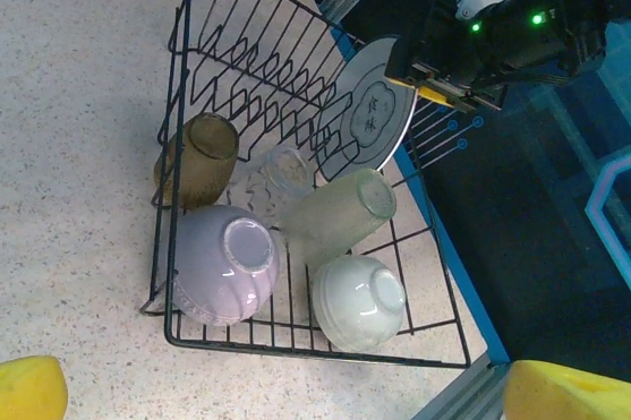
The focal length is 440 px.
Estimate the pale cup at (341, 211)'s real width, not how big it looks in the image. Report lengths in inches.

Around 2.8 in, I'd say.

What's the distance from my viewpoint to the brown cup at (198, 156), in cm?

Around 38.1 cm.

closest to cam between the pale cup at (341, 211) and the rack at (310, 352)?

It looks like the rack is nearer.

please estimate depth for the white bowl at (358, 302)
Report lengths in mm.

I'd say 454 mm.

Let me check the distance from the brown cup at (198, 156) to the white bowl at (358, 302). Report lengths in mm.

Estimated: 218 mm.

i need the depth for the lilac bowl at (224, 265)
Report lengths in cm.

Looks like 36.3 cm.

